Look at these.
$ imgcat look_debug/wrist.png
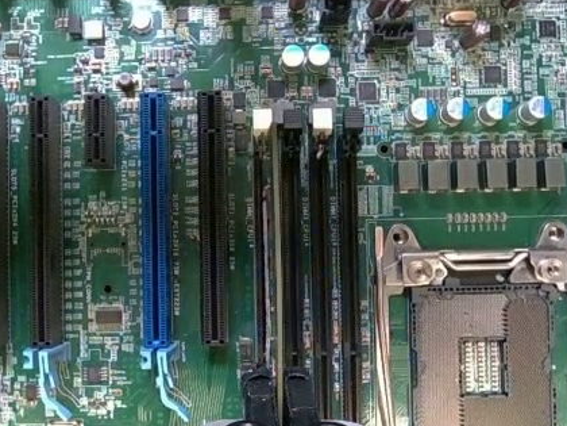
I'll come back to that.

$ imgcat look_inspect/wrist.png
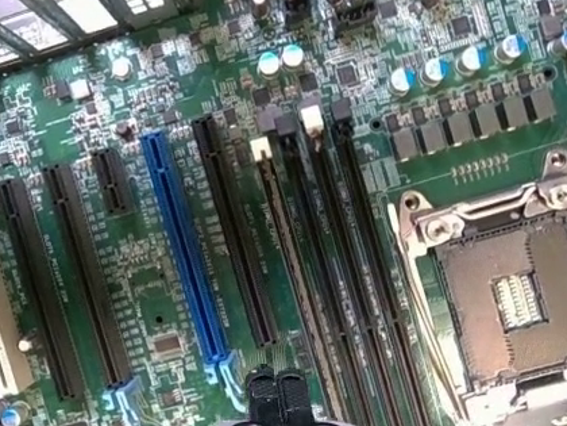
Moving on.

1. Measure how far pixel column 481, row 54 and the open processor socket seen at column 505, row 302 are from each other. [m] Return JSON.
{"answer_m": 0.093}
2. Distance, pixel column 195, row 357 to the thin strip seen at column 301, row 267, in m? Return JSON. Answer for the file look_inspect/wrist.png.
{"answer_m": 0.056}
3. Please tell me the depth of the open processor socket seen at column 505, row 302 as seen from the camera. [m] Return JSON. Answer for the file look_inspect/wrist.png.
{"answer_m": 0.209}
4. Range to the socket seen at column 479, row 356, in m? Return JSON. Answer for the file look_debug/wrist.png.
{"answer_m": 0.194}
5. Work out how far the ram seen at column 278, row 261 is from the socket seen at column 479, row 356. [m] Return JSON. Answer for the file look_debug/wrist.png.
{"answer_m": 0.080}
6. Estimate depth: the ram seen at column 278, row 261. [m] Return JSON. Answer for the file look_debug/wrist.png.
{"answer_m": 0.192}
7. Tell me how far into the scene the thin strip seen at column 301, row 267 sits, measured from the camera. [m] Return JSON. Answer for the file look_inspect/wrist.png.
{"answer_m": 0.206}
